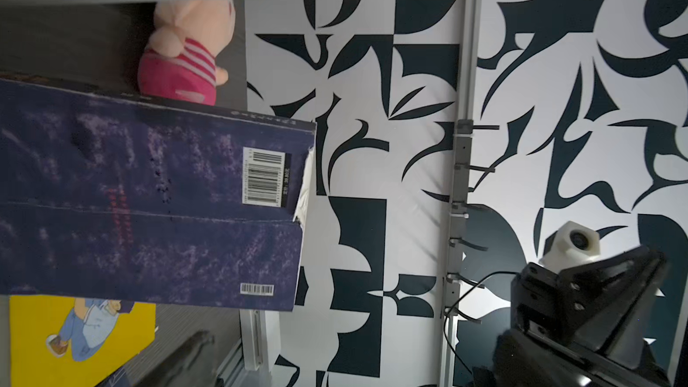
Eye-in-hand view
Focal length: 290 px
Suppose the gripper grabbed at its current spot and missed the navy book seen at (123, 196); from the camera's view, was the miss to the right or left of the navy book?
right
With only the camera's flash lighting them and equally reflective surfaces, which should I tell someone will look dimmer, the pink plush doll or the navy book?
the pink plush doll
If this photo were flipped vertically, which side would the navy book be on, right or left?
left
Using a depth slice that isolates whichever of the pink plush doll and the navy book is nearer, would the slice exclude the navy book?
no
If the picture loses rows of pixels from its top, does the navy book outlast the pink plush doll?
yes
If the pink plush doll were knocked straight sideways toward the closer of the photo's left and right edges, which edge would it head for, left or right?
left
